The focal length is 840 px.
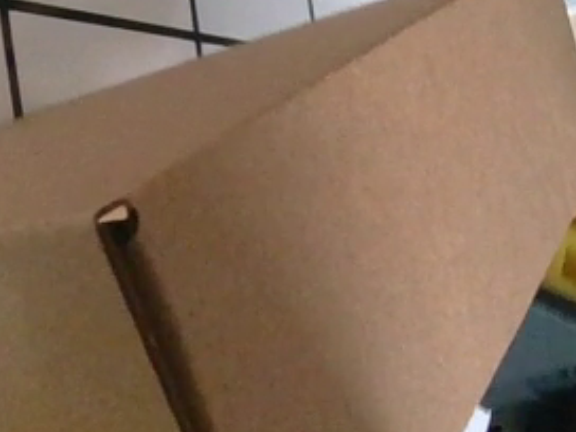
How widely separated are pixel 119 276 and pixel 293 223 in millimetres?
26

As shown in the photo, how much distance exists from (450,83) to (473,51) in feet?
0.04

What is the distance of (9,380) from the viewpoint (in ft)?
0.28

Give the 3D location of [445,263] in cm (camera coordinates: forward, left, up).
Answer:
(12.4, -2.2, -0.7)

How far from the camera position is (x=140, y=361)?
0.251 ft

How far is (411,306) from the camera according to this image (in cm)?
11.4

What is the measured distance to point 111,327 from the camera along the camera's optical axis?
77 millimetres

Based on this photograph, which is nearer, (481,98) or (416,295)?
(416,295)

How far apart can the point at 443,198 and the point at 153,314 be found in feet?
0.20

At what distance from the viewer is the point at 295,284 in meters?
0.09

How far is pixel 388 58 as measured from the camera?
0.381ft

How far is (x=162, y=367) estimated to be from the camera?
7.6 centimetres

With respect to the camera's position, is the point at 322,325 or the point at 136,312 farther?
the point at 322,325

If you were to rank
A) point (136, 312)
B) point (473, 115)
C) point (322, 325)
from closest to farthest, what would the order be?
point (136, 312), point (322, 325), point (473, 115)

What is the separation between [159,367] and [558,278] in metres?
0.14

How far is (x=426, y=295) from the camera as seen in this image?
0.387 ft

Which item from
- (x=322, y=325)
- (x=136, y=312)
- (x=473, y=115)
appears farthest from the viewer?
(x=473, y=115)

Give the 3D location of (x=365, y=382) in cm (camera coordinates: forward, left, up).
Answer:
(10.1, -0.9, -2.0)

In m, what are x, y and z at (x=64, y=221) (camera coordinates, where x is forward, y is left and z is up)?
(0.075, 0.020, 0.000)

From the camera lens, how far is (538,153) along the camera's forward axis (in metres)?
0.15

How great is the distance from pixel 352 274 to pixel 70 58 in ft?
0.64
